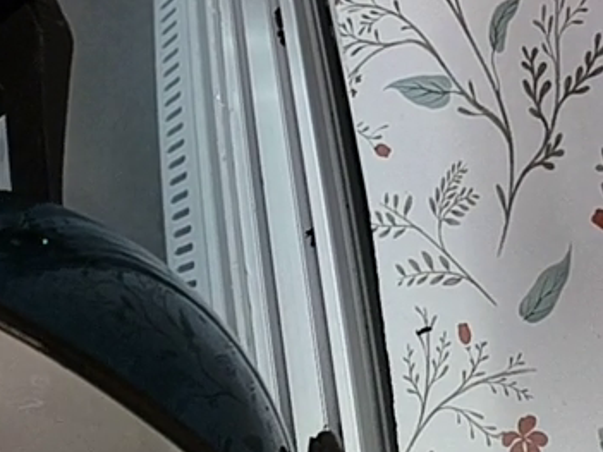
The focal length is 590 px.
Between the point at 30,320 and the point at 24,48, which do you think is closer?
the point at 30,320

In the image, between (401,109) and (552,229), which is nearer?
(552,229)

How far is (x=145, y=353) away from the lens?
0.231 feet

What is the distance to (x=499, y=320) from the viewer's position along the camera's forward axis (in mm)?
213

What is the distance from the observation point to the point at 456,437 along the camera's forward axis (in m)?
0.220

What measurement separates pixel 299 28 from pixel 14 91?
0.647ft

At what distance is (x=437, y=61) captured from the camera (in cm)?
23.9

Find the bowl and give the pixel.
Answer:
(0, 384)

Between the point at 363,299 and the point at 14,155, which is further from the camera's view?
the point at 363,299

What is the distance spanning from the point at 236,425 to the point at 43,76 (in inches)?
3.72

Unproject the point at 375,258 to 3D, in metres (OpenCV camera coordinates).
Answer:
(0.032, 0.014, 0.257)

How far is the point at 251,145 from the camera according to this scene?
315mm

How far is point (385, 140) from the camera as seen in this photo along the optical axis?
0.256 m

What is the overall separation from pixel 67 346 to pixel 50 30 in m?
0.095

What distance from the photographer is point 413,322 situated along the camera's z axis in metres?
0.239

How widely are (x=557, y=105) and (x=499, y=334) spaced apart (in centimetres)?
8.8

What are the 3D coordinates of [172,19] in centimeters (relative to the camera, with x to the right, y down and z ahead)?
(-8.9, -14.1, 37.9)

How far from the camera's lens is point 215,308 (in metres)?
0.320
